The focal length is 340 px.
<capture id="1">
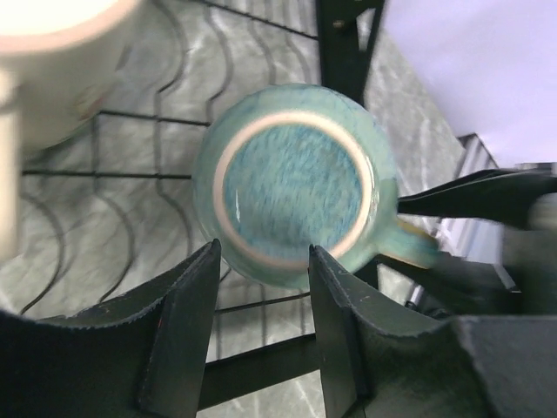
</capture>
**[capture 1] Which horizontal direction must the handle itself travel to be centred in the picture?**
left

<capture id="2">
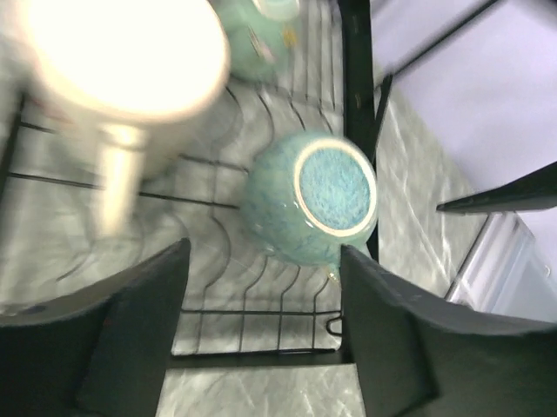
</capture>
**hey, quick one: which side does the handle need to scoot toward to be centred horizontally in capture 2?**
right

